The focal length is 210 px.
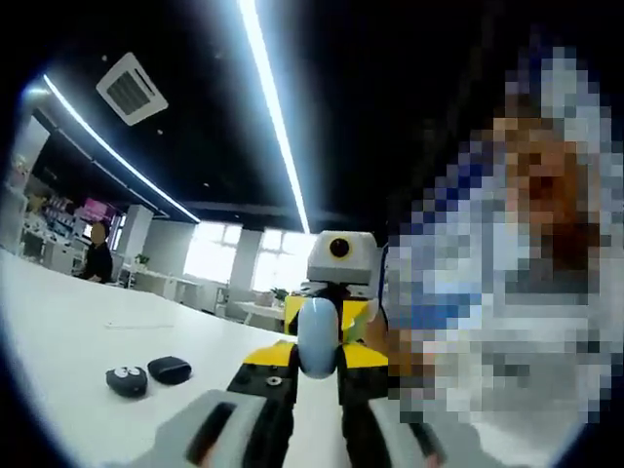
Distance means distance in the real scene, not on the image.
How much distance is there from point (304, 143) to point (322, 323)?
2649 mm

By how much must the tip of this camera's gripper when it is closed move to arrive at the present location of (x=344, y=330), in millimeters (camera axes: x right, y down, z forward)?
(21, 5, 5)

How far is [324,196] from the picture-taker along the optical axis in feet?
11.491

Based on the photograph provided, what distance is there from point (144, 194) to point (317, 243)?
568.3cm

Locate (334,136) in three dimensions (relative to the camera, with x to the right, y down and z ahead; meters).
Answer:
(0.221, -1.331, 2.223)

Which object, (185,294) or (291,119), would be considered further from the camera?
(185,294)

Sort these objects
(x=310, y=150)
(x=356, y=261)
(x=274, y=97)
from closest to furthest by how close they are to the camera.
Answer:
(x=356, y=261) → (x=274, y=97) → (x=310, y=150)

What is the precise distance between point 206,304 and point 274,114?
415.9cm

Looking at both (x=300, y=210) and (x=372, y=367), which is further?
(x=300, y=210)

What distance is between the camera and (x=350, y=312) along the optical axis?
14.5 cm

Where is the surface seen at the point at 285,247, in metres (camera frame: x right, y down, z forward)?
(-0.756, 0.000, 4.917)

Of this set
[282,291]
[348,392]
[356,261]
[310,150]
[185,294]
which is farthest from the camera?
[185,294]

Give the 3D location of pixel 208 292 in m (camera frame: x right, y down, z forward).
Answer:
(-2.525, 1.044, 4.236)

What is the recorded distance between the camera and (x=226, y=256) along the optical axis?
4.740m

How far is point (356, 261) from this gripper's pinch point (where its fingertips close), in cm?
13.0

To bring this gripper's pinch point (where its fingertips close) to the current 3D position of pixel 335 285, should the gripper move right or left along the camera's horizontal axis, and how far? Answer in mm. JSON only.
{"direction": "right", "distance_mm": 26}

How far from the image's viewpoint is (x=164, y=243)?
467.5 cm

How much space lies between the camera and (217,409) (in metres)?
0.046

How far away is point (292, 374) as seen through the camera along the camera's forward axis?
0.256ft

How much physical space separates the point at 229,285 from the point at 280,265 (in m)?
1.312

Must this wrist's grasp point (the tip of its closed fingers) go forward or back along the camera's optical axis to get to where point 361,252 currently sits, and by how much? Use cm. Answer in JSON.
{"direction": "forward", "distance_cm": 11.7}

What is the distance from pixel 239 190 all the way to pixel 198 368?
3610 millimetres

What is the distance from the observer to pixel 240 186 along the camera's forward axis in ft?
11.009

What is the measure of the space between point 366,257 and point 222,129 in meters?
2.610

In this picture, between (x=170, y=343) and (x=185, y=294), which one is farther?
(x=185, y=294)

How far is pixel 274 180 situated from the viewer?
123.56 inches

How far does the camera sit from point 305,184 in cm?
323.1
